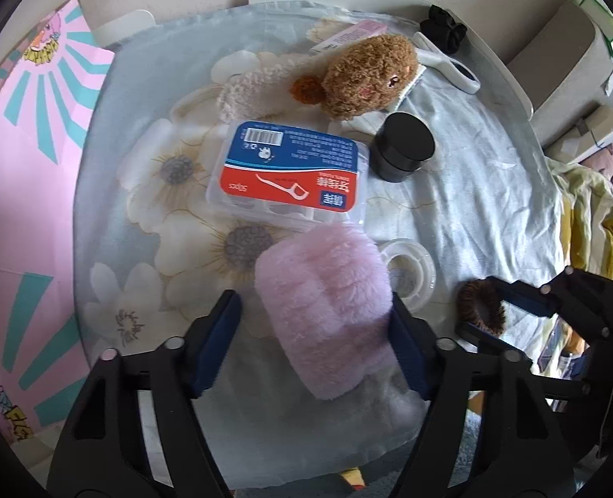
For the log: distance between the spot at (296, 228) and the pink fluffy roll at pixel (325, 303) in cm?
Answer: Around 5.0cm, point to point.
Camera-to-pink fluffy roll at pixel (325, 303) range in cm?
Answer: 10.0cm.
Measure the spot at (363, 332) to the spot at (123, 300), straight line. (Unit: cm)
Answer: ~13.3cm
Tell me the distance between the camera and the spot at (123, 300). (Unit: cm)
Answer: That's 11.4cm.
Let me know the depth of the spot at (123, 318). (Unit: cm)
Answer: Maybe 11.2cm.
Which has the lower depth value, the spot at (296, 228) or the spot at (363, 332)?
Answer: The spot at (363, 332) sits closer.
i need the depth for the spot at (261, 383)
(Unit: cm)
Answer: Roughly 11.6cm.
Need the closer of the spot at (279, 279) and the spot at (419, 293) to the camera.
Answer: Going with the spot at (279, 279).
